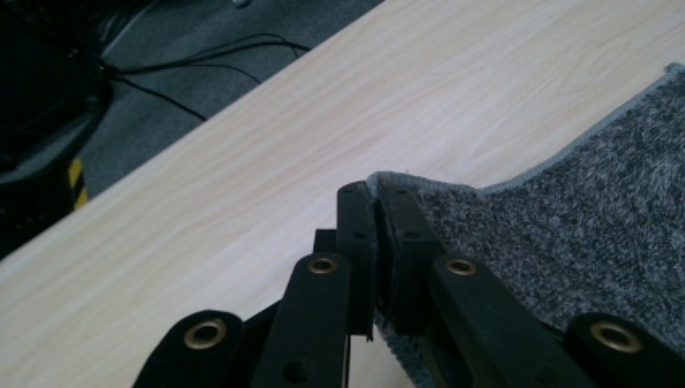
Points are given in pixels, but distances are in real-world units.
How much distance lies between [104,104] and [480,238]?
1589mm

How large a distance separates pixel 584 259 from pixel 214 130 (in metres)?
0.29

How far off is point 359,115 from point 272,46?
1.15 m

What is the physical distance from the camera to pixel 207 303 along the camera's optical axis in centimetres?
24.1

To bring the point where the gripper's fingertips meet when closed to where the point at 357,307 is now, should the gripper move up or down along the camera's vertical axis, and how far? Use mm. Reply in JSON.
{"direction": "down", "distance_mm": 19}

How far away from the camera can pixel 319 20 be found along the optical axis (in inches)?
50.47

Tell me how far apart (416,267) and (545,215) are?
0.17 meters

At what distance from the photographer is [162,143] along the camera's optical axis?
1.22m

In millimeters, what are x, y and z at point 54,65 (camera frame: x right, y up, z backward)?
(-1002, 447, -1207)

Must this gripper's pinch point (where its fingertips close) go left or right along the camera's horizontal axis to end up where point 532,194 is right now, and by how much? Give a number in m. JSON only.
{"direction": "right", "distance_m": 0.107}

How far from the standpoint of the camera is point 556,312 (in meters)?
0.18

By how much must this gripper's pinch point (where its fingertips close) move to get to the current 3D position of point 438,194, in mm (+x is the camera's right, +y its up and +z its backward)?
(50, 7, -106)

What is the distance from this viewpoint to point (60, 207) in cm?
120.2

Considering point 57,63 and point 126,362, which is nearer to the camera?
point 126,362

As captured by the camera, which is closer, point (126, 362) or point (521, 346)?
point (521, 346)

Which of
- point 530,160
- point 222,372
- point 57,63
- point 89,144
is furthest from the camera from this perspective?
point 89,144

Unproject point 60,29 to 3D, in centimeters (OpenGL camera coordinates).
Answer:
(-112.1, 65.3, -138.3)

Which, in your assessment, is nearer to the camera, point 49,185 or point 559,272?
point 559,272

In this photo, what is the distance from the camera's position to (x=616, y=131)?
21.5 centimetres

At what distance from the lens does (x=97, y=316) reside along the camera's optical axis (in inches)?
10.19

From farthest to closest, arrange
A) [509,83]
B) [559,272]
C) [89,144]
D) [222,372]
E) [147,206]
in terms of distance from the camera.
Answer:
[89,144] → [147,206] → [509,83] → [559,272] → [222,372]

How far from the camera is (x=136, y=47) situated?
4.898 ft

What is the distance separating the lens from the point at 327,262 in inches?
2.94

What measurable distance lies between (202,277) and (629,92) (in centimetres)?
31.5

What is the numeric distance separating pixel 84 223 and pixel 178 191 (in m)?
0.09

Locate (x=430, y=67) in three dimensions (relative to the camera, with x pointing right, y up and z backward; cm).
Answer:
(6.9, 10.0, -27.6)

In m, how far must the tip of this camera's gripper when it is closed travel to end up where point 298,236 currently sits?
0.14
